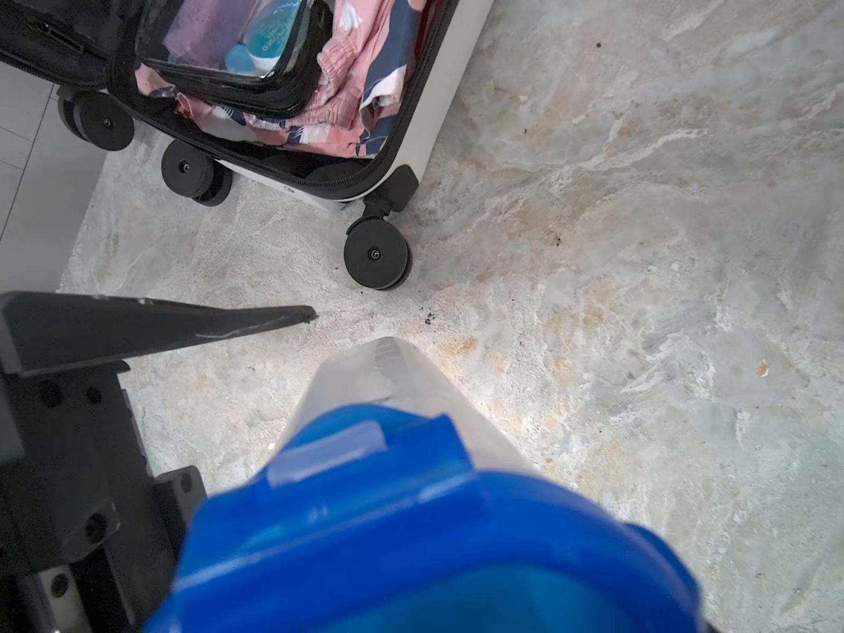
### In the camera's view, which way would the luggage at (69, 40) need to slide to line up with the wheel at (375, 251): left or right? Answer in JSON.
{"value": "right"}

### If the camera were level and pointing due south, would the luggage be toward the west or east? Answer in JSON.
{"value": "east"}

### If you spun the picture half a turn, which of the blue lid or the luggage would sit higher in the frame? Answer in JSON.
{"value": "the blue lid"}

